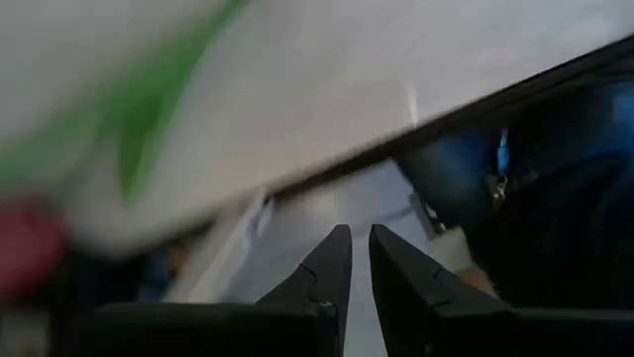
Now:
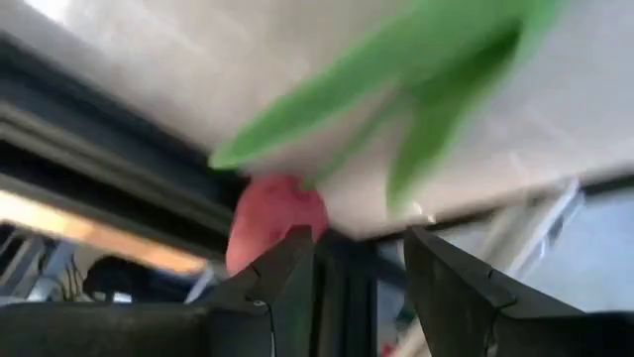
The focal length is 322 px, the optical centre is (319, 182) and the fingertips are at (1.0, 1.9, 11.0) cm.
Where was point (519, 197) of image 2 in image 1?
[233, 203]
